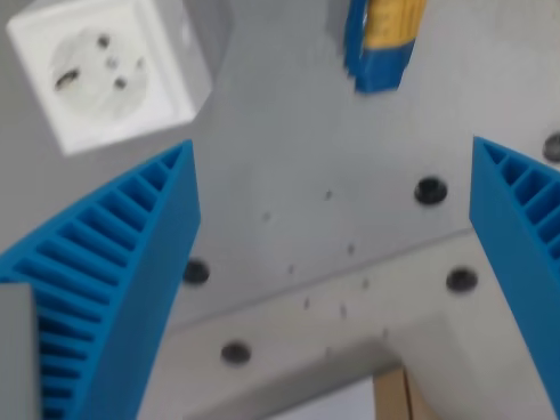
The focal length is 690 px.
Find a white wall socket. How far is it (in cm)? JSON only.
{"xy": [108, 49], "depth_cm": 30.6}
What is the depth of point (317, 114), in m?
0.35
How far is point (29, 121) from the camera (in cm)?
35.3
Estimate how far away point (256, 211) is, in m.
0.38
